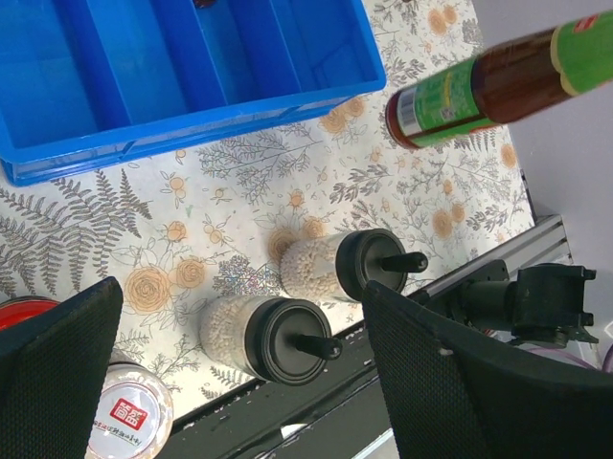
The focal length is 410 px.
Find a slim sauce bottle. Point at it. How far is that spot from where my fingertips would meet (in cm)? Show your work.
Where the fingertips would meet: pixel (243, 285), depth: about 14.9 cm
Slim sauce bottle: pixel (544, 67), depth: about 23.6 cm
Ahead = object depth - fingertip depth = 23.6 - 14.9 = 8.7 cm
Right of the fingertips: about 17.3 cm
Down from the fingertips: about -11.5 cm
Distance = sqrt(ahead^2 + right^2 + down^2) = sqrt(8.7^2 + 17.3^2 + (-11.5)^2) = 22.5 cm
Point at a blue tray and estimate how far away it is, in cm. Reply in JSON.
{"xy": [110, 81], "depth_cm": 30.2}
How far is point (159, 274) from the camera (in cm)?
35.9
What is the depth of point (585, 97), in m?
0.632
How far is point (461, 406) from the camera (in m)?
0.081
